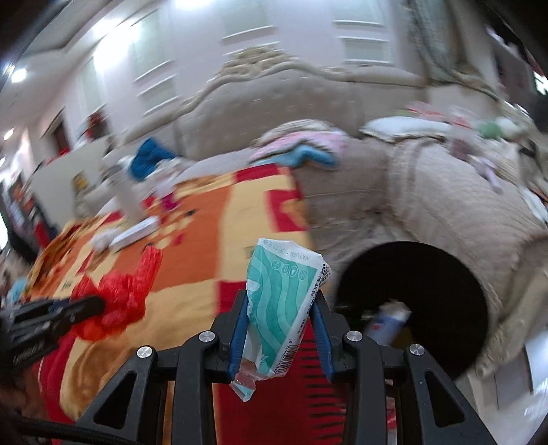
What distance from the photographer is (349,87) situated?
4.114ft

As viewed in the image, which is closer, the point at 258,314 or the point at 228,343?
the point at 228,343

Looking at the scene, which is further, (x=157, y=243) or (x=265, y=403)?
(x=157, y=243)

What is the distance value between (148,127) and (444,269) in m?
2.270

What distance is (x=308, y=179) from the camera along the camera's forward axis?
1.024 metres

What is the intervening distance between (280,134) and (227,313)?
115.6 cm

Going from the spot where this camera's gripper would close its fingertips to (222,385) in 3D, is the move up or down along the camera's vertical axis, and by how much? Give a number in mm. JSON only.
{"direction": "down", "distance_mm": 77}

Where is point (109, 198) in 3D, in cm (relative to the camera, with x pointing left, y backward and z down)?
(154.3, -149.1, -41.8)

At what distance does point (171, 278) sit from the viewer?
263 mm

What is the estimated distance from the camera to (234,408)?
4.78 inches

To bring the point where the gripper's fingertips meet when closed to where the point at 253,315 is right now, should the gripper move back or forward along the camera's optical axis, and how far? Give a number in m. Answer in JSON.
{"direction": "back", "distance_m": 0.025}

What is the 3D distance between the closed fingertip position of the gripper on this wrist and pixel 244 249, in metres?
0.162

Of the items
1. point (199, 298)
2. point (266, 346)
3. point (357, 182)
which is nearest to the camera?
point (266, 346)

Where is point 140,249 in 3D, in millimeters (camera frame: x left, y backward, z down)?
(267, -359, 12)

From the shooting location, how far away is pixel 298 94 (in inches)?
49.79

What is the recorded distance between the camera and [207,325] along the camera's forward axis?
0.186 meters

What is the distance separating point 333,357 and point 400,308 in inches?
9.83

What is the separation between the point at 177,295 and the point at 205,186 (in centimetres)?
40.3

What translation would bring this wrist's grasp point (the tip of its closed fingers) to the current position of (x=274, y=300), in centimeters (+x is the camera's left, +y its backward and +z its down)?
(0.1, 2.8, -0.9)

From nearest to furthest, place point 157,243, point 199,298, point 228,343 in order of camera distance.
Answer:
point 228,343 → point 199,298 → point 157,243

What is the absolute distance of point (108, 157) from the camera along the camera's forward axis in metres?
1.569

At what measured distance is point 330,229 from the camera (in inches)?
44.89

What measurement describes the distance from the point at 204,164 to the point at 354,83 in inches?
53.18

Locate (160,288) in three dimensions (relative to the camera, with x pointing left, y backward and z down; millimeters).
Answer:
(154, -250, 61)

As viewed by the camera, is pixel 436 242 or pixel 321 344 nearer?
pixel 321 344

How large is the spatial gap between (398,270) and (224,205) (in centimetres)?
33.7

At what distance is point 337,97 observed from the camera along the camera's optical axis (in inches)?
50.02
